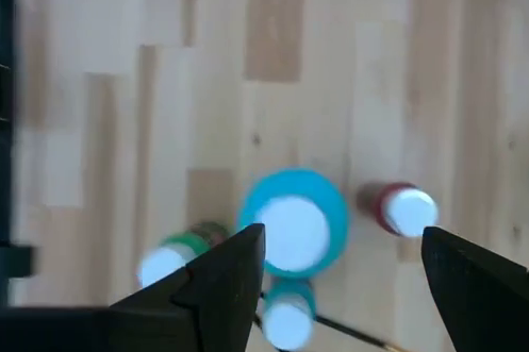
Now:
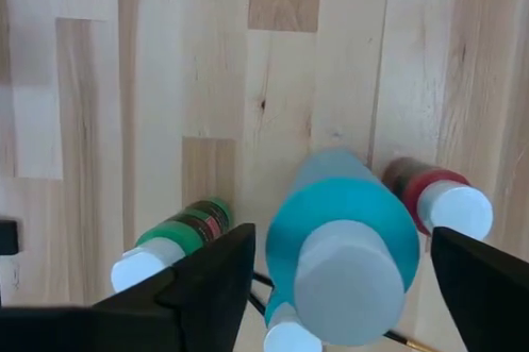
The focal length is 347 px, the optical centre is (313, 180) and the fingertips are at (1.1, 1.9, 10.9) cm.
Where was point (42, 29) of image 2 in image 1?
[72, 82]
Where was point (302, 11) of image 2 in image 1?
[288, 66]
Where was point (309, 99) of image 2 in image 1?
[295, 135]
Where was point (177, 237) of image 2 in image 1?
[190, 241]
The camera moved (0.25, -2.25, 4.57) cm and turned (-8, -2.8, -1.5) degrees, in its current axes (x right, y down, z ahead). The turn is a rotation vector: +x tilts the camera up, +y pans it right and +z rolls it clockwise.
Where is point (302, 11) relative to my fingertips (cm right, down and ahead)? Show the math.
Same point in image 1: (288, 66)
Lens distortion: small
Without the rotation = (288, 66) rotated by (8, 2.8, 1.5) degrees = (308, 9)
Parallax in x = 308 − 302 = 6 px, too small to triangulate
Estimated depth ≈ 22.6 cm
Right of the camera = (x − centre x) × depth ÷ focal length = (302 − 313) × 22.6 ÷ 347 = -0.7 cm
Down from the camera = (y − centre y) × depth ÷ focal length = (11 − 180) × 22.6 ÷ 347 = -11.0 cm
From the fingertips = (right, down, depth) − fingertips = (-0.7, -11.0, 22.6) − (1.1, 1.9, 10.9) = (-1.8, -12.9, 11.7) cm
Between the fingers? no
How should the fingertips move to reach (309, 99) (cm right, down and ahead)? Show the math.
Same point in image 1: (295, 135)
Lens distortion: small
Without the rotation = (295, 135) rotated by (8, 2.8, 1.5) degrees = (314, 84)
Parallax in y = 84 − 99 = -15 px
Pixels from centre = 84 − 180 = -96 px
Depth = (focal length × move down − pixels from centre × move ahead) ÷ parallax = (347 × (-2.25) − (-96) × 4.57) ÷ (-15) = (-780.75 − (-438.72)) ÷ (-15) = -342.03 ÷ (-15) = 22.8 cm
Right of the camera = (x − centre x) × depth ÷ focal length = (309 − 313) × 22.8 ÷ 347 = -0.3 cm
Down from the camera = (y − centre y) × depth ÷ focal length = (99 − 180) × 22.8 ÷ 347 = -5.3 cm
From the fingertips = (right, down, depth) − fingertips = (-0.3, -5.3, 22.8) − (1.1, 1.9, 10.9) = (-1.4, -7.2, 11.9) cm
Between the fingers? no
